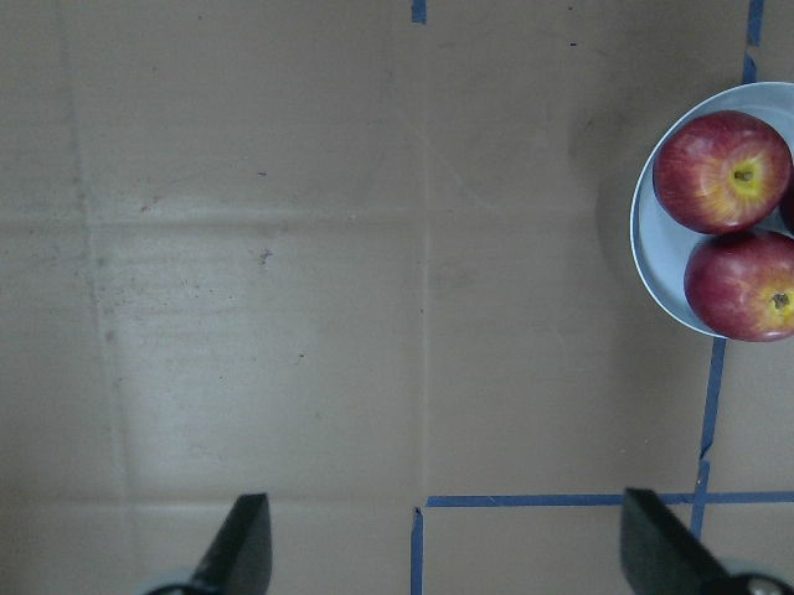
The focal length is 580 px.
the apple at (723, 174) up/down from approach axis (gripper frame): Up 114 millimeters.
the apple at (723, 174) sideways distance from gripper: Right 186 millimeters.
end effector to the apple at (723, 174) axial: 209 millimeters.
